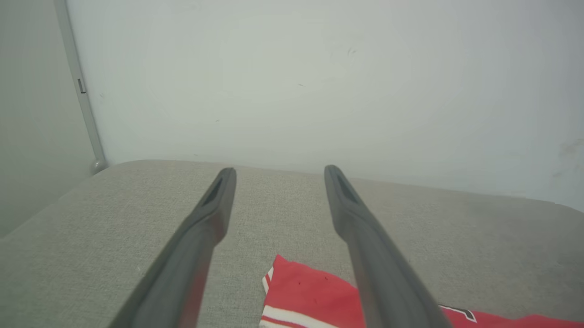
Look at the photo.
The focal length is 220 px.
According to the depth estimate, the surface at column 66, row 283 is 0.215m from the camera.
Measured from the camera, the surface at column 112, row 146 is 0.658m away.
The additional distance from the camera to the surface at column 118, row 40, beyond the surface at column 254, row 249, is 0.248m.
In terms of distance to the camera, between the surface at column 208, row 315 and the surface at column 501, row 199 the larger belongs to the surface at column 501, row 199.
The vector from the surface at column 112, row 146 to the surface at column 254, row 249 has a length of 0.637m.
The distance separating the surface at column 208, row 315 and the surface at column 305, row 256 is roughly 0.121m.
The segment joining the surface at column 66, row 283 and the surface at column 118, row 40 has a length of 0.548m.
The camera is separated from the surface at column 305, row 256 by 0.273m.
